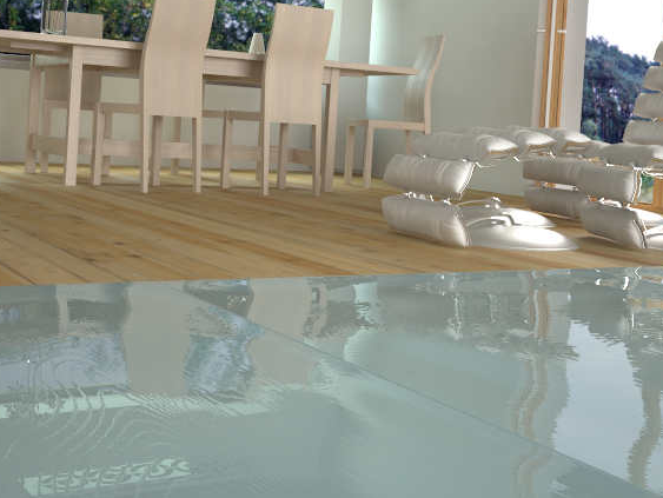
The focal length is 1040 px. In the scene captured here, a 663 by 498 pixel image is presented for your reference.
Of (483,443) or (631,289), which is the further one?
(631,289)

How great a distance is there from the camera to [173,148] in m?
6.09

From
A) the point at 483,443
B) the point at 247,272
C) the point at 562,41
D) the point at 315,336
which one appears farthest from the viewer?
the point at 562,41

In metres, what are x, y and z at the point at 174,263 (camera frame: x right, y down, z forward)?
(-0.42, 0.04, 2.86)

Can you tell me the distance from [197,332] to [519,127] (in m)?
2.31

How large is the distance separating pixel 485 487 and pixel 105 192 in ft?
13.4

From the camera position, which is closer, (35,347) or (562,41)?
(35,347)

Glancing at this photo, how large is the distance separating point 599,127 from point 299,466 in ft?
67.7

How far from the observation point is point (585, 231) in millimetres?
4554

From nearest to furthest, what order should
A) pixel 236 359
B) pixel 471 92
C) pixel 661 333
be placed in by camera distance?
pixel 236 359
pixel 661 333
pixel 471 92

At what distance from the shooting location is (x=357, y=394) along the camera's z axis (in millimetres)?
1598

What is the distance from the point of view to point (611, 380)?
1.79 metres

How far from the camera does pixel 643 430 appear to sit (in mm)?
1499

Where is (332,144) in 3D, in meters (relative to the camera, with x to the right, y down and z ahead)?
(0.01, -0.61, 6.04)

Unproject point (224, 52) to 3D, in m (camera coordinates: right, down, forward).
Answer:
(-0.57, -1.05, 5.53)

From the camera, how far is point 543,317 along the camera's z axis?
92.8 inches

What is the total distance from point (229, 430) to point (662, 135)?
435 cm

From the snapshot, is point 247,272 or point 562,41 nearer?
point 247,272

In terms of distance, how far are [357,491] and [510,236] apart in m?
2.63

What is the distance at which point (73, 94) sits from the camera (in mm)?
5299

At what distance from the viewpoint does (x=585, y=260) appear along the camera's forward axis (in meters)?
3.47

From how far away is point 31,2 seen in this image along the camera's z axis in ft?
24.7

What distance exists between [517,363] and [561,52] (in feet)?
17.1
